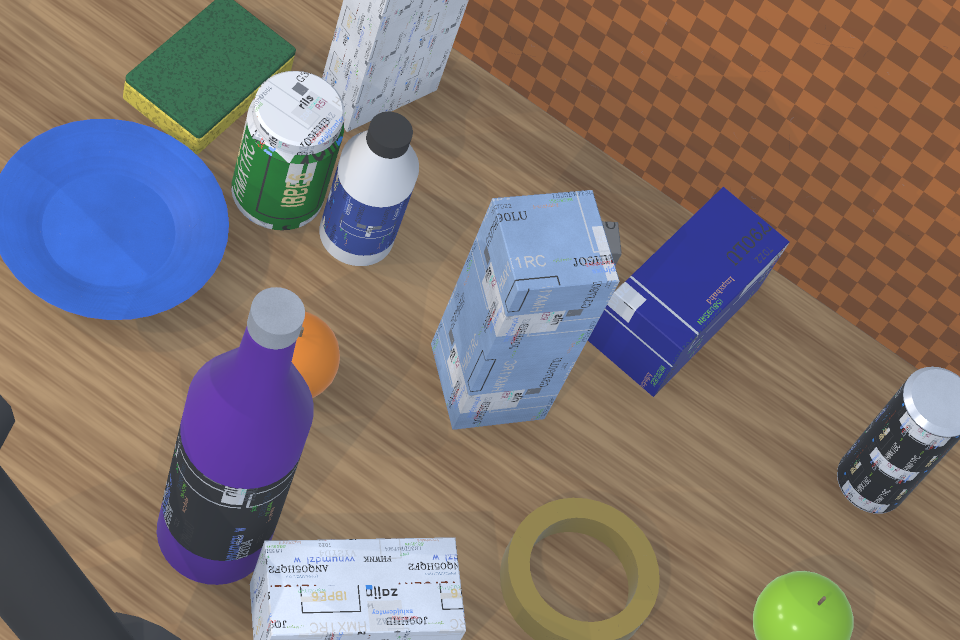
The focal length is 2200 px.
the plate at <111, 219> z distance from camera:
1.56 m
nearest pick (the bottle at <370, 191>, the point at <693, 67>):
The bottle at <370, 191>
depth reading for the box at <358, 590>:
1.39 m
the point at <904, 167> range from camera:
2.00 m
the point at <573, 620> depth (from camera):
1.47 m
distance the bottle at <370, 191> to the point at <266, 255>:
0.11 m
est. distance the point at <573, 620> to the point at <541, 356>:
0.18 m
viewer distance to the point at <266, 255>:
1.58 m
